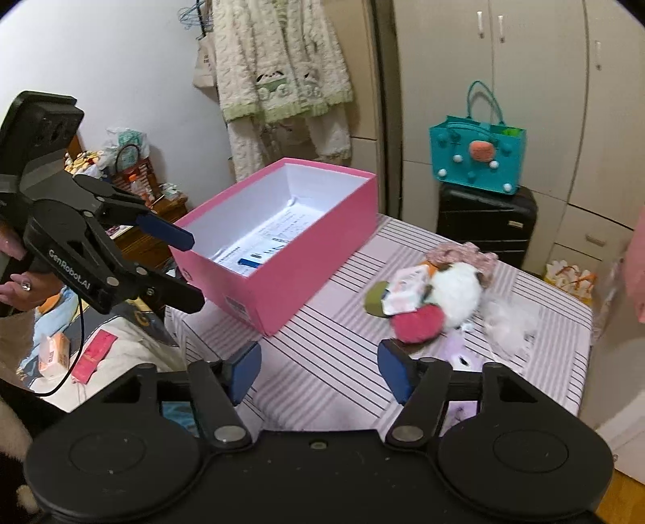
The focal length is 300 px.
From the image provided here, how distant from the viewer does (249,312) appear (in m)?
0.36

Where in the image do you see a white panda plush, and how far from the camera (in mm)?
(456, 290), 324 mm

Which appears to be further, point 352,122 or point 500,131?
point 352,122

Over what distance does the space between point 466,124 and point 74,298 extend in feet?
4.51

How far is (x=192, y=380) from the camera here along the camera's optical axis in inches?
3.23

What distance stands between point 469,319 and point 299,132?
1.37 meters

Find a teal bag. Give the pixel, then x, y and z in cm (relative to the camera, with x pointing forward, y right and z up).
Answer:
(476,157), at (77.3, 48.7, 37.3)

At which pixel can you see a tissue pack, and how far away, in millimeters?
[403, 290], 336 millimeters

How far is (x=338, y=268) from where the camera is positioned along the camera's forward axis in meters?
0.46

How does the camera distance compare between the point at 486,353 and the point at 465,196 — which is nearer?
the point at 486,353

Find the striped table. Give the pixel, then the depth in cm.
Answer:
[323,363], 34.8 cm

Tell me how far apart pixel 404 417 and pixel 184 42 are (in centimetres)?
173.8

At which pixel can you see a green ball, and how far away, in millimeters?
(375, 298), 369 millimeters

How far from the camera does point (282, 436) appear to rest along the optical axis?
56 mm

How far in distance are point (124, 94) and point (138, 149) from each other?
316 millimetres

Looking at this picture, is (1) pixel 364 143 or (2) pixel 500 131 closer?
(2) pixel 500 131

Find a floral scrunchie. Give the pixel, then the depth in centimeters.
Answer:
[464,254], 38.3 centimeters

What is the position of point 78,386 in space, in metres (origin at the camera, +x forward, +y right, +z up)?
(0.584, -0.645, -0.290)

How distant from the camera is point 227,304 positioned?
391 mm

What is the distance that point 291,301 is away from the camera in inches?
15.47

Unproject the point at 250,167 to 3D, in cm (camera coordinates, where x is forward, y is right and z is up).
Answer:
(109.7, -26.0, 43.9)

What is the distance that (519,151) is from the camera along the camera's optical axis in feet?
2.27

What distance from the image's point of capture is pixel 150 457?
0.141 ft
